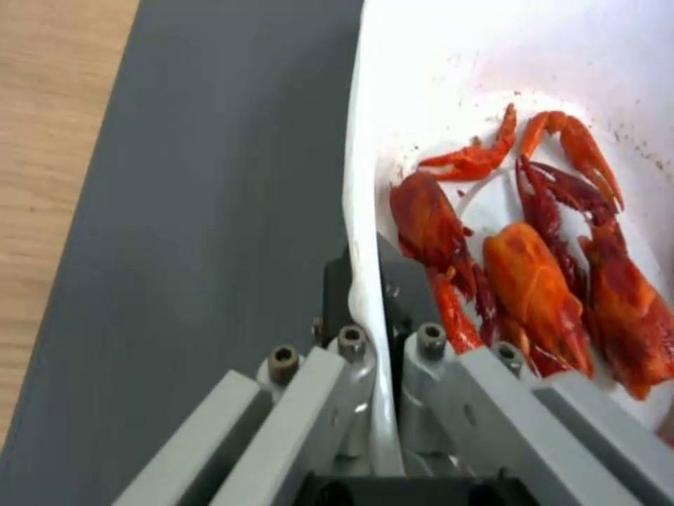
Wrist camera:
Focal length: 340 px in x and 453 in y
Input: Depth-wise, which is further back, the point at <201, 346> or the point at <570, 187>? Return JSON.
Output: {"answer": "point at <570, 187>"}
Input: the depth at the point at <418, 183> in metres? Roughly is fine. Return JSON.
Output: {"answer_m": 0.17}
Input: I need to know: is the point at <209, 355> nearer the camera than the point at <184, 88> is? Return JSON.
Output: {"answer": true}
